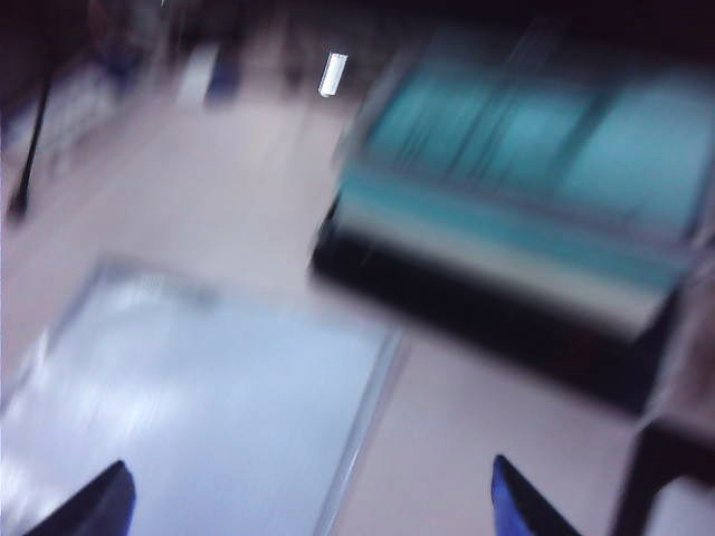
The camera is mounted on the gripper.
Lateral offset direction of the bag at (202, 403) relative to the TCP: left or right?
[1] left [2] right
[1]
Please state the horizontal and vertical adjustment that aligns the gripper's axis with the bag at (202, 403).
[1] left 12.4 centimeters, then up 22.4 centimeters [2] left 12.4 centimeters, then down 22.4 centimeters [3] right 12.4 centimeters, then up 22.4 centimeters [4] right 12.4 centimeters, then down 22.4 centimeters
[2]
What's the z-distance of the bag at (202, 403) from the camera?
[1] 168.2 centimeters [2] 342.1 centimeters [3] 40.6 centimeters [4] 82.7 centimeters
[3]
